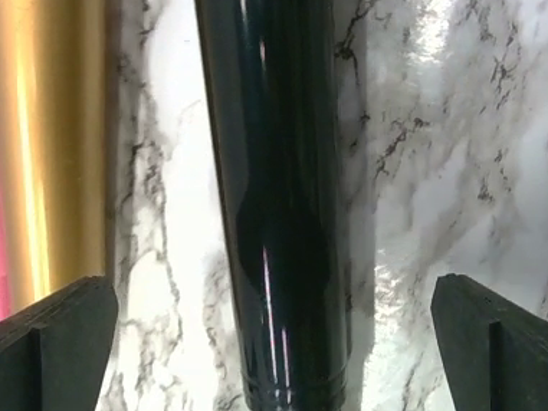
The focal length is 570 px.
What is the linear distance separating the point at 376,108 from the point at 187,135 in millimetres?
63

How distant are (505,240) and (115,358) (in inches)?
6.01

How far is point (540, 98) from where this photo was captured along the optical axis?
13.9cm

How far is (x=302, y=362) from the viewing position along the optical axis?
0.154 meters

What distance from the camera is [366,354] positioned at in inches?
6.97

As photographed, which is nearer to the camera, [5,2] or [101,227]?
[5,2]

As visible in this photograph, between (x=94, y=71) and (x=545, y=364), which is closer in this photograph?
(x=545, y=364)

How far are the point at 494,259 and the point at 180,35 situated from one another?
0.376 ft

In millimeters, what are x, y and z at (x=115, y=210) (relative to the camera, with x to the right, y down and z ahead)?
(-56, 2, 205)

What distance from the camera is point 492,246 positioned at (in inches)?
6.01

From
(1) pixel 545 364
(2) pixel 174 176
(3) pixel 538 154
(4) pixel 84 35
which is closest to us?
(1) pixel 545 364

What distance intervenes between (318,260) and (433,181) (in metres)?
0.039

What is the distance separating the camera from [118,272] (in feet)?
0.693

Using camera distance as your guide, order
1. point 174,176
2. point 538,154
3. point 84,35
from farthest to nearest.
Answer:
point 174,176 > point 84,35 > point 538,154

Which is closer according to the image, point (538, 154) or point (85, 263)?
point (538, 154)

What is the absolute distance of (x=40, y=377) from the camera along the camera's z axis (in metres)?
0.107

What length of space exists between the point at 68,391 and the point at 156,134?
0.309 feet

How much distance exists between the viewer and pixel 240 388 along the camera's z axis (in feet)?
0.661

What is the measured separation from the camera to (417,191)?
15.8 cm

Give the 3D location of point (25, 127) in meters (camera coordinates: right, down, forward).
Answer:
(-0.073, -0.023, 0.170)

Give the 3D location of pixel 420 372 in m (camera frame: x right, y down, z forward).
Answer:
(0.045, 0.052, 0.171)

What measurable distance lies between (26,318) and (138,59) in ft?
0.330

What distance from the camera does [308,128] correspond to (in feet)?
0.453
